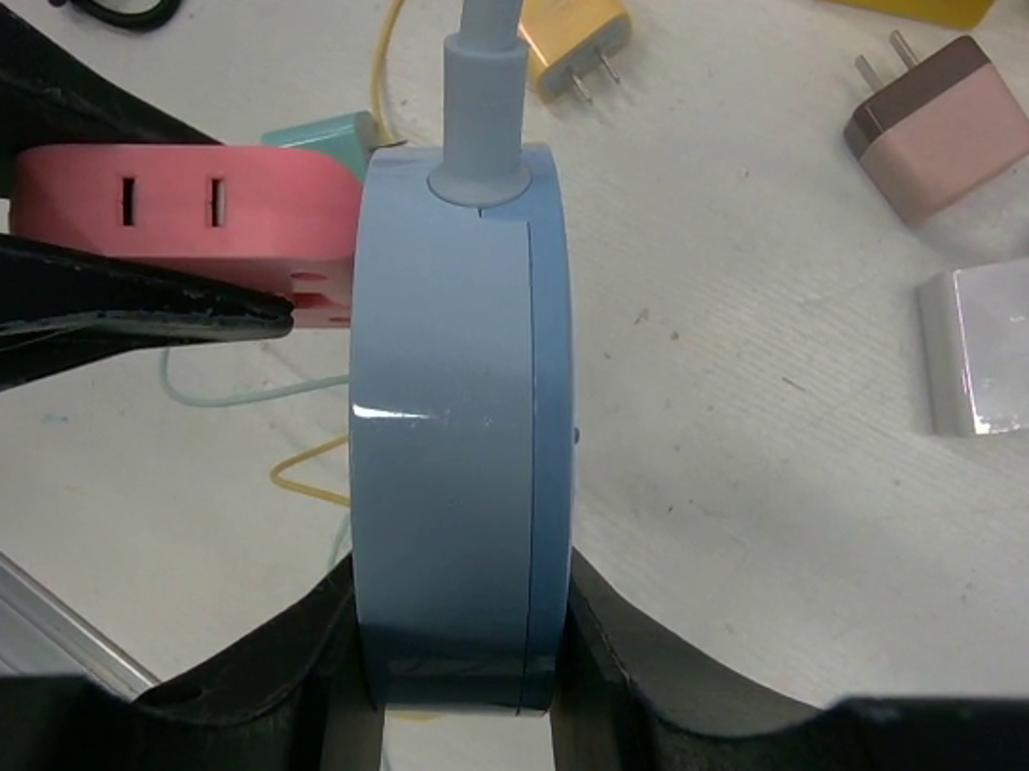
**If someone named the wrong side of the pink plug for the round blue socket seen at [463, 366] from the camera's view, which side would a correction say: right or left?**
right

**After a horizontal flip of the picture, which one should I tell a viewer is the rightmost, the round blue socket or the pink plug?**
the pink plug

